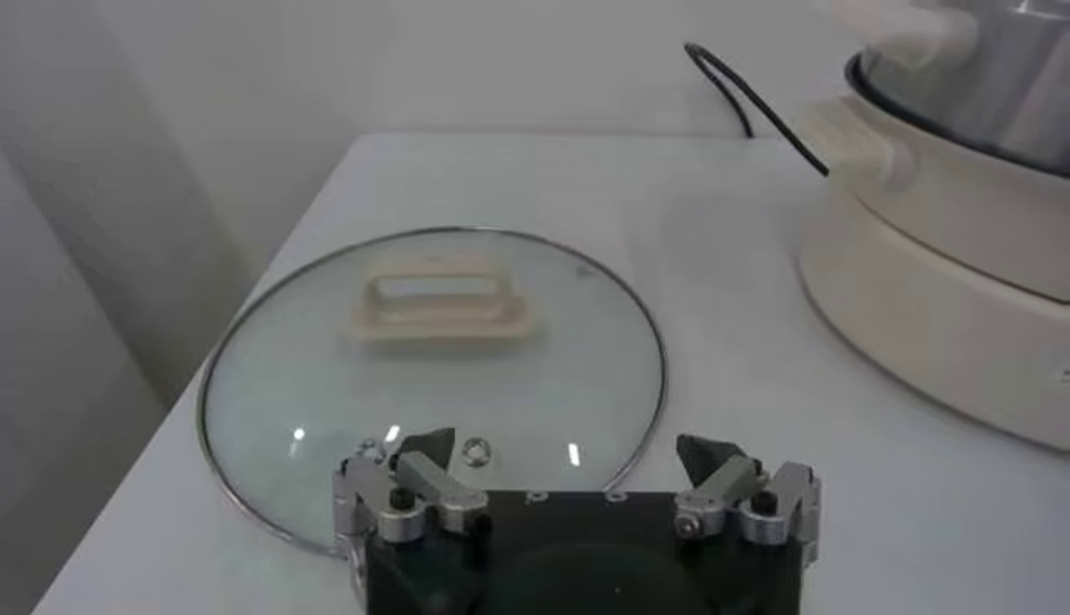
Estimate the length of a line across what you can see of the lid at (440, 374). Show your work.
Real size: about 27.9 cm
Edge pixels: (200, 429), (655, 326)
Size in the image = sqrt((655 - 200)^2 + (429 - 326)^2) = 467 px
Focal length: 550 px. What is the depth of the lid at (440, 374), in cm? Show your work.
Depth = focal length * real size / size in the image = 550 * 27.9 / 467 = 32.9 cm
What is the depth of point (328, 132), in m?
0.64
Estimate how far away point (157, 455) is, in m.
0.29
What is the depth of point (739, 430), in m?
0.31
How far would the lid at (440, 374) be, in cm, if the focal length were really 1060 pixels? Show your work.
Depth = focal length * real size / size in the image = 1060 * 27.9 / 467 = 63.3 cm
